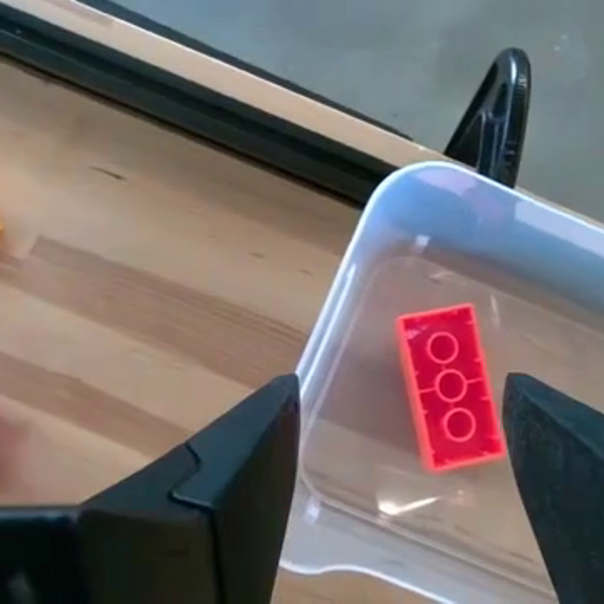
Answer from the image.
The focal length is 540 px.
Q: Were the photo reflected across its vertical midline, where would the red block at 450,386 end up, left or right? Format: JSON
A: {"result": "left"}
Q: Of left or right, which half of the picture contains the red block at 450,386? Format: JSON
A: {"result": "right"}
